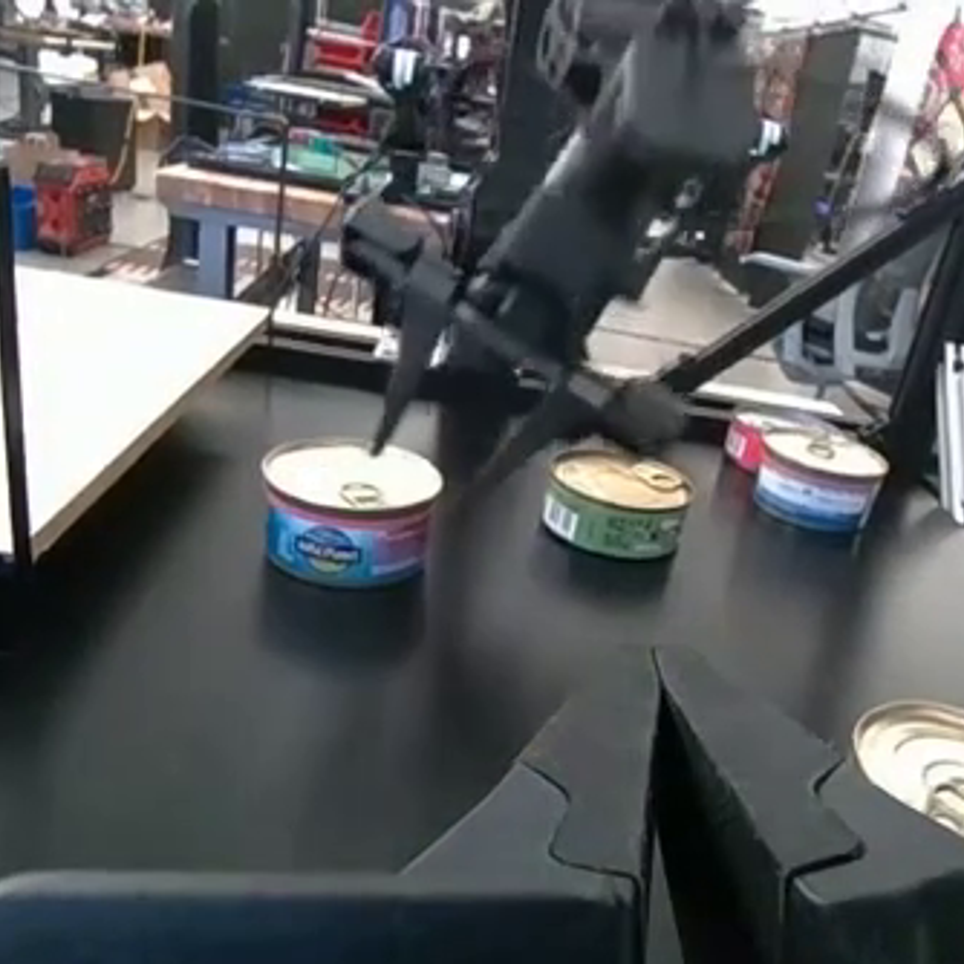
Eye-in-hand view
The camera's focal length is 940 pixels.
Suppose the planner flips the frame vertically. Which side, right or left, holds the lid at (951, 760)?
1) left
2) right
2) right
From the wrist camera's view, on which side of the gripper, right or left, could another object sit while sharing the lid's side?
1) right
2) left
1) right
